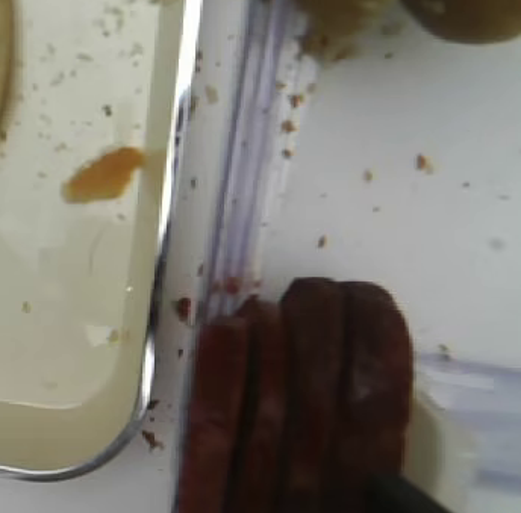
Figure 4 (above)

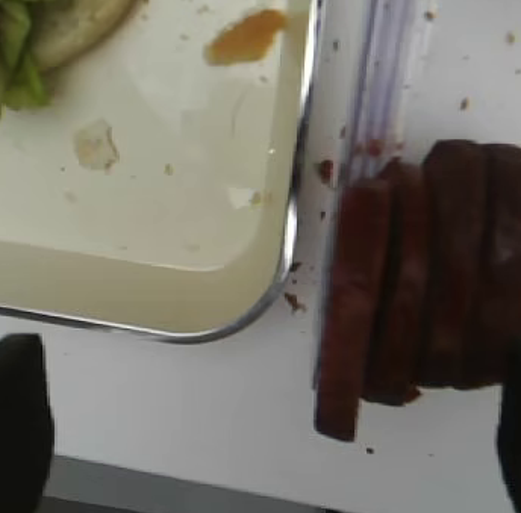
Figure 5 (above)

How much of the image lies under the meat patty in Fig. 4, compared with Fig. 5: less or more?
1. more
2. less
2
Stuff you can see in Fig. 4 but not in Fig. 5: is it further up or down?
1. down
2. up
2
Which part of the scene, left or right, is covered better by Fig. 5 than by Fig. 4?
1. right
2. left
2
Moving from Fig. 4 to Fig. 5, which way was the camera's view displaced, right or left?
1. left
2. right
1
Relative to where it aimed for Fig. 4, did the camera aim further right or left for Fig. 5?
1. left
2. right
1
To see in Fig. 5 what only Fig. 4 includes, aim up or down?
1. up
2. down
1
